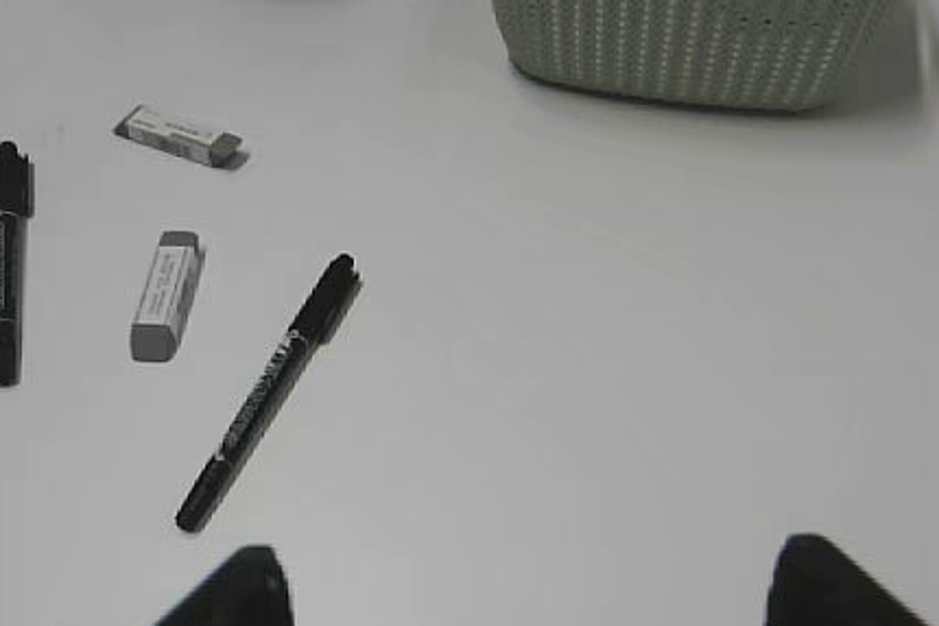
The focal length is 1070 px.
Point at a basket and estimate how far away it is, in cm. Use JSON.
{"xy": [697, 11], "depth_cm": 47.8}
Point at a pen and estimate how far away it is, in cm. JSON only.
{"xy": [265, 389], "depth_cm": 40.2}
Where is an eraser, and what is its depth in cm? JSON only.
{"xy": [164, 293], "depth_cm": 42.6}
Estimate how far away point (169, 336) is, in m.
0.418
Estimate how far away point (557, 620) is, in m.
0.356
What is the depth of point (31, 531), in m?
0.372
